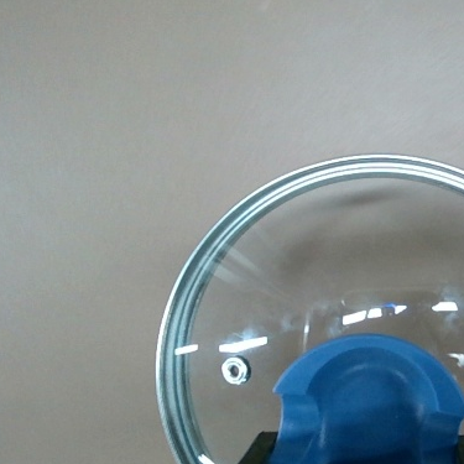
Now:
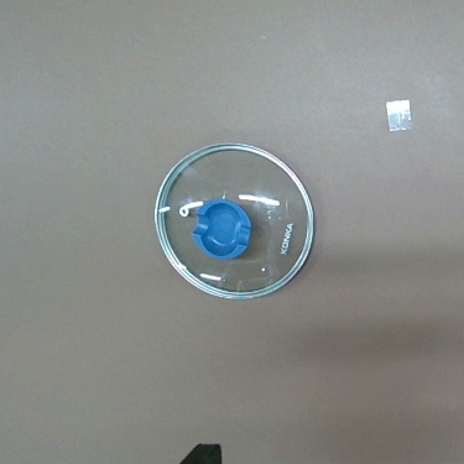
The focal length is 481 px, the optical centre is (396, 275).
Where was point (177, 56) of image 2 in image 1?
[114, 67]
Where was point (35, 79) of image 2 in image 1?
out of view
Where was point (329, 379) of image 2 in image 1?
out of view
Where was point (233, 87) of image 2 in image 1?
[222, 108]
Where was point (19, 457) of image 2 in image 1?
out of view
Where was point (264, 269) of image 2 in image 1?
hidden
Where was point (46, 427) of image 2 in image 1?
out of view
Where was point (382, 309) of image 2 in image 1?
out of view
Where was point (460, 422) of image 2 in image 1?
out of view
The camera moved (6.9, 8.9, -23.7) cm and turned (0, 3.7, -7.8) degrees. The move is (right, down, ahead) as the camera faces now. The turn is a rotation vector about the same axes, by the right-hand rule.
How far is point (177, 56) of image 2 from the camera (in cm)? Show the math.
In image 1: (114, 67)
Lens distortion: small
Without the rotation = (114, 67) rotated by (0, -3.7, 7.8) degrees = (103, 19)
Disparity in x = 103 − 177 = -74 px
Pixels from centre = 103 − 396 = -293 px
Depth = (focal length × move right − pixels from centre × move ahead) ÷ disparity = (481 × 6.9 − (-293) × (-23.7)) ÷ (-74) = (3318.9 − 6944.1) ÷ (-74) = -3625.2 ÷ (-74) = 49.0 cm
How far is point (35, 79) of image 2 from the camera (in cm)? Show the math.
In image 1: out of view, so can't triangulate
Depth ≈ 49.3 cm
